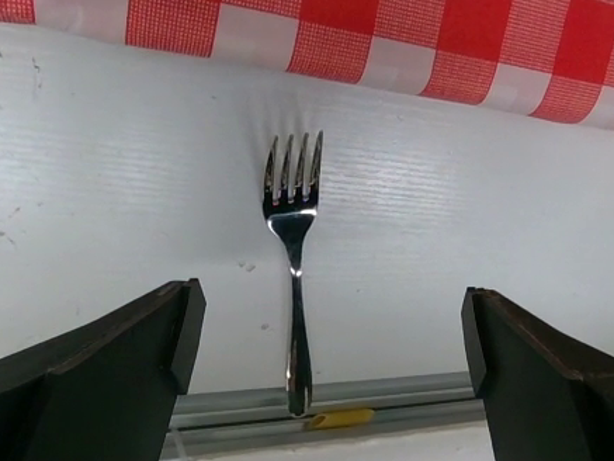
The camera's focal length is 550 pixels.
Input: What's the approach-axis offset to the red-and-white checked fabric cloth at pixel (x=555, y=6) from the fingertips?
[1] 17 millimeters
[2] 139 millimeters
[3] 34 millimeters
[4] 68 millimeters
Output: 2
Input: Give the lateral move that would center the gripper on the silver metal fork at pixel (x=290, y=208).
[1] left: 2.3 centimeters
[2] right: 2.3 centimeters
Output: 1
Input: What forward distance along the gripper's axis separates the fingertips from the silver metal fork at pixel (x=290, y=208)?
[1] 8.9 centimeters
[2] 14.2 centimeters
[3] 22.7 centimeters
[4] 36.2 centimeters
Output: 1
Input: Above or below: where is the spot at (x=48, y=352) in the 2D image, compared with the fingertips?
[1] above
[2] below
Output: 2
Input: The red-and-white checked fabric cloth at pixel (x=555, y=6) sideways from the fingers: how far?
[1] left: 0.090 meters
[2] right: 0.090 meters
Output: 2
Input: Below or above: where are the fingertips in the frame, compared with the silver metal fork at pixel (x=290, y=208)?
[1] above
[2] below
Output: 2
